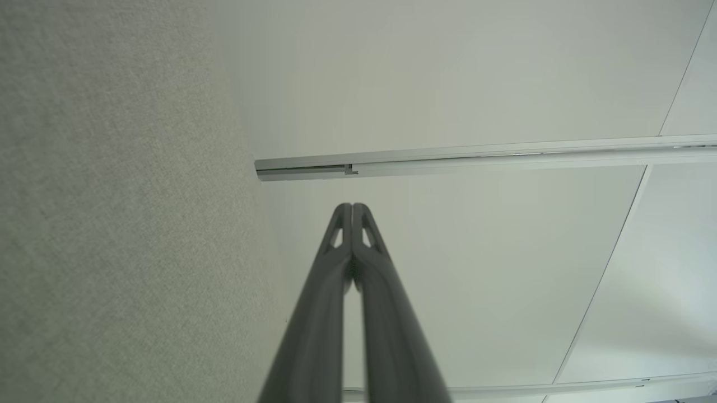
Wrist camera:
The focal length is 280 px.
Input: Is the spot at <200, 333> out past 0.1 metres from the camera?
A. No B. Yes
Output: B
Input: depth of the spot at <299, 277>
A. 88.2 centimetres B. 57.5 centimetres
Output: A
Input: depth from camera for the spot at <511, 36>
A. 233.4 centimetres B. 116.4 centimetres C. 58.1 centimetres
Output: C
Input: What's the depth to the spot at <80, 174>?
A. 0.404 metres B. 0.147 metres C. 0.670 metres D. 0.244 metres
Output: B
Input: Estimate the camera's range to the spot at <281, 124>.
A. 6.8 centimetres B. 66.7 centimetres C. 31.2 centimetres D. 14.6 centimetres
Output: B
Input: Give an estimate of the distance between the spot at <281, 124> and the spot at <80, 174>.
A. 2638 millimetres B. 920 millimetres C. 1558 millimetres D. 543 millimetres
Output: D
